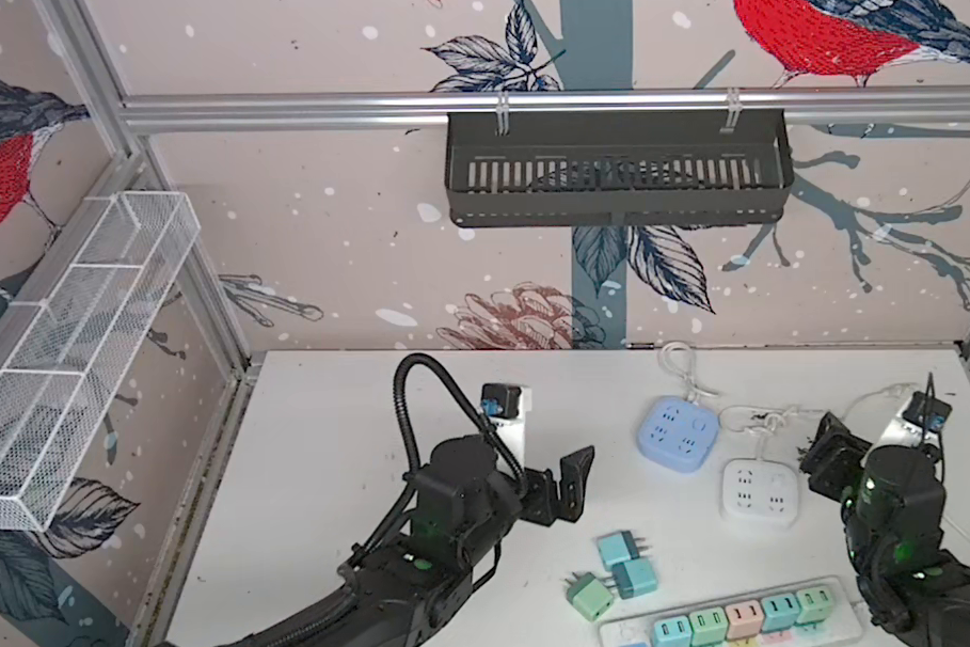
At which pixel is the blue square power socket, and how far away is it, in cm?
(673, 431), 108.9 cm
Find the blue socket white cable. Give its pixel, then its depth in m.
(690, 388), 1.165 m
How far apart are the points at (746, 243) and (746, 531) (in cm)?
42.3
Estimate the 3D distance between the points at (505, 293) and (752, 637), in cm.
62.3
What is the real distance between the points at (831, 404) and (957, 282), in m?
0.274
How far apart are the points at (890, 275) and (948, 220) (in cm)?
11.3
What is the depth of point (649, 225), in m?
1.117
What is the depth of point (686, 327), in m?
1.246
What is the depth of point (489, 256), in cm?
115.1
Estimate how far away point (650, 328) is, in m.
1.246
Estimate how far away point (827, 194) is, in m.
1.072
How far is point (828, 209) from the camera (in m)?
1.094
